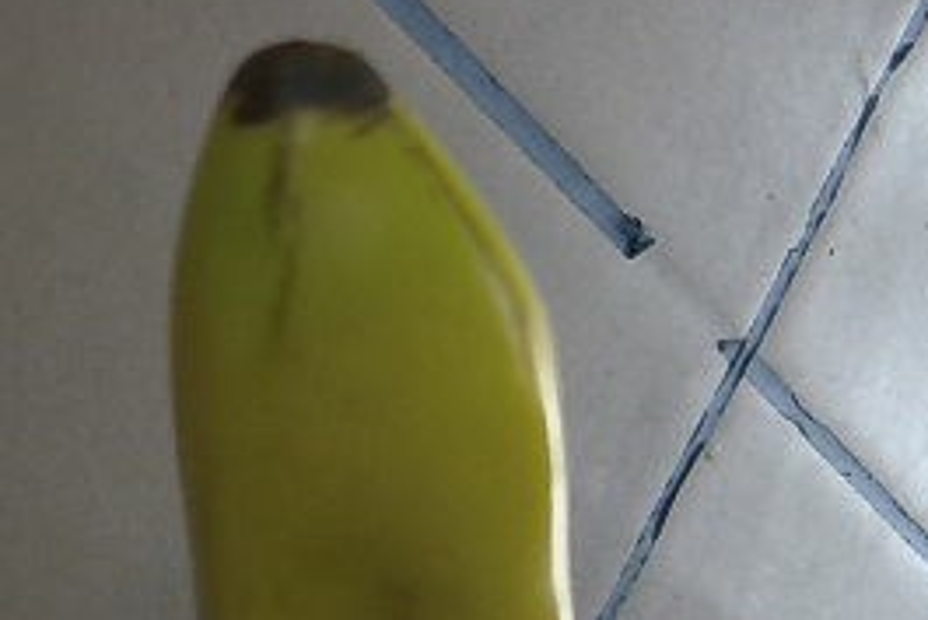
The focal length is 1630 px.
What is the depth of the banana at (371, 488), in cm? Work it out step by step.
Actual span ≈ 3.4 cm
Edges: (186, 498), (557, 480)
Apparent span = √((557 − 186)² + (498 − 480)²) = 371 px
Depth = focal length × actual span ÷ apparent span = 1630 × 3.4 ÷ 371 = 14.9 cm
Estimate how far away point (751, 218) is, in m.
0.589
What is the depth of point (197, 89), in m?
0.414
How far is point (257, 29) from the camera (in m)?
0.423
